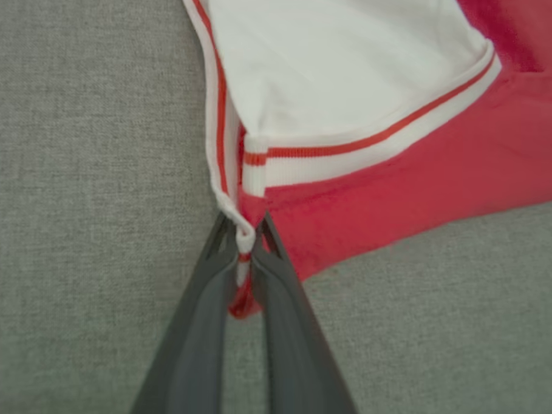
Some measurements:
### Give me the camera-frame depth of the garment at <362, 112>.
13.7 centimeters

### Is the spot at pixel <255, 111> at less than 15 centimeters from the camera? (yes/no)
Yes

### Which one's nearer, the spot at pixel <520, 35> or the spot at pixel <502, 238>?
The spot at pixel <502, 238>

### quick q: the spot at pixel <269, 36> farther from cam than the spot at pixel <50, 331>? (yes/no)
Yes

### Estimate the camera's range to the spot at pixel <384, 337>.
12.6 centimeters

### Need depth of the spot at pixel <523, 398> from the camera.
14.4 centimeters

